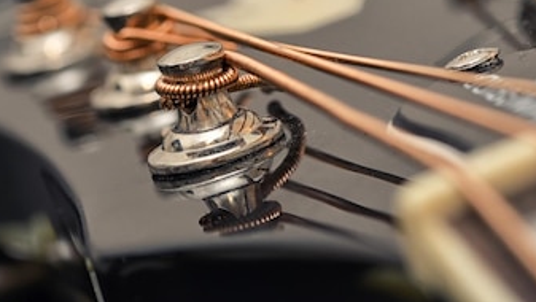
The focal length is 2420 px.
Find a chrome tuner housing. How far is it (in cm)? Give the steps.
Pixel: (209, 116)
Edges: (172, 50), (233, 161)
Apparent size = √((233 - 172)² + (161 - 50)²) = 127 px
True size ≈ 1.2 cm
Depth = focal length × true size / apparent size = 2420 × 1.2 / 127 = 22.9 cm
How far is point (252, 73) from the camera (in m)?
0.232
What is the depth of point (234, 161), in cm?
22.7
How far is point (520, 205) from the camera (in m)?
0.186
